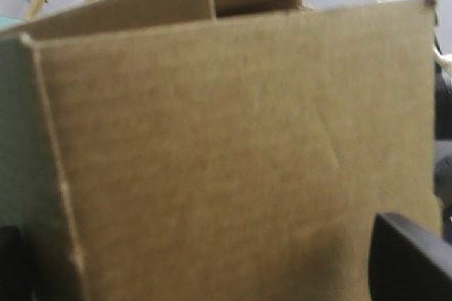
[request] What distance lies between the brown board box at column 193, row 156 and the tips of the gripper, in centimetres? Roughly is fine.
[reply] about 3 cm
